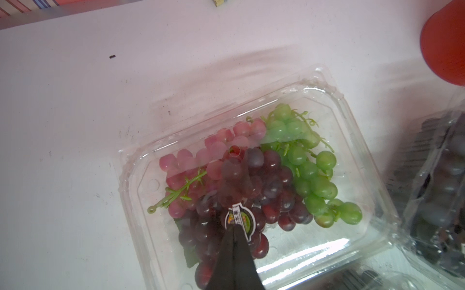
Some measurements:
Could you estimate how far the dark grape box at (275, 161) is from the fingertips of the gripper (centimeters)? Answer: About 7.8 centimeters
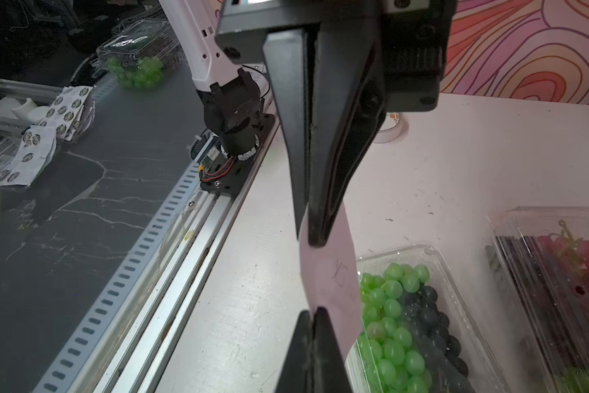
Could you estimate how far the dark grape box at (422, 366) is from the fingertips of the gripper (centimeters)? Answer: About 22.7 centimeters
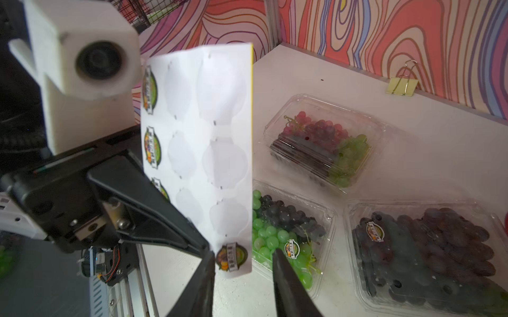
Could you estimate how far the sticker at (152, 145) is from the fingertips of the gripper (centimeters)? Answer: About 8.0 centimeters
